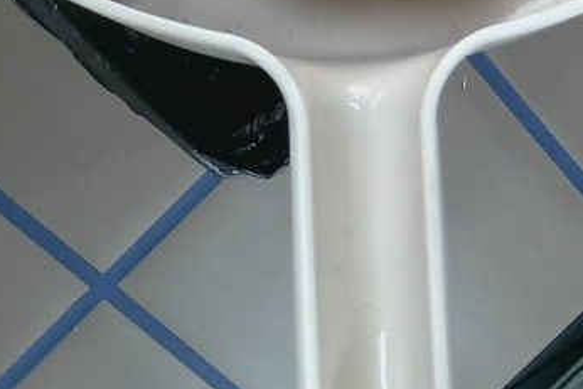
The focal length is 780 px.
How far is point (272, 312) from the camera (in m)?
0.49
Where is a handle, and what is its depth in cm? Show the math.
Position in the image: (374, 381)
Opposite edges: (299, 347), (445, 343)
Size in the image = √((445 − 299)² + (347 − 343)²) = 146 px
True size ≈ 2.8 cm
Depth = focal length × true size / size in the image = 780 × 2.8 / 146 = 15.0 cm
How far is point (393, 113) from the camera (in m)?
0.16
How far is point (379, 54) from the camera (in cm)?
21.1
